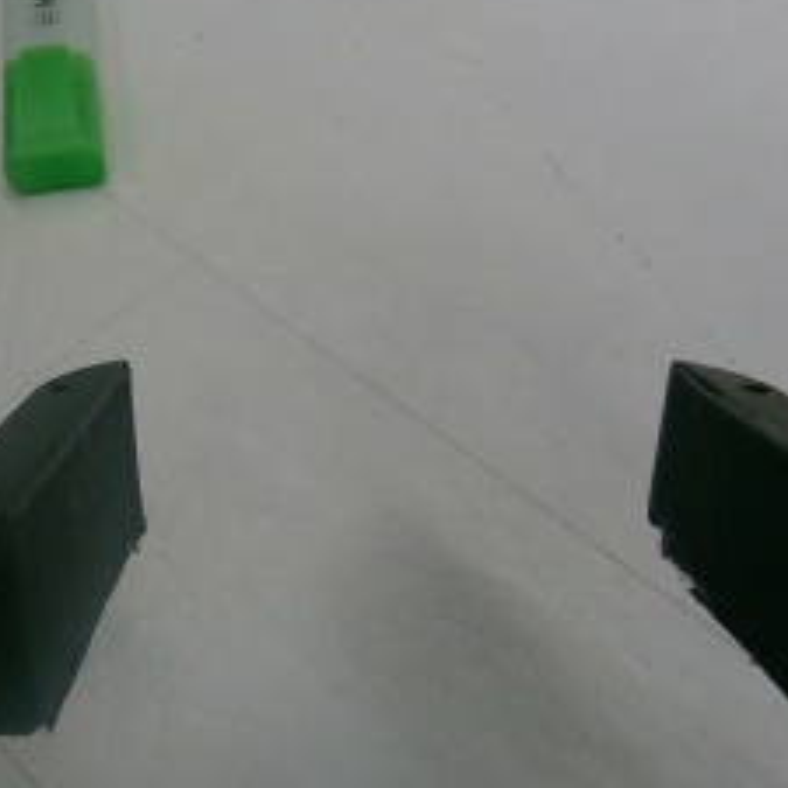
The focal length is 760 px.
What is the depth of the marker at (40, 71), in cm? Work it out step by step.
Actual size ≈ 2.2 cm
Endpoints: (5, 71), (92, 71)
Apparent size = 92 - 5 = 87 px
Distance from the camera = focal length · actual size / apparent size = 760 · 2.2 / 87 = 19.2 cm
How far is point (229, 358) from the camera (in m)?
0.17
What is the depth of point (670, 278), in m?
0.18
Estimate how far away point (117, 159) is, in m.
0.20
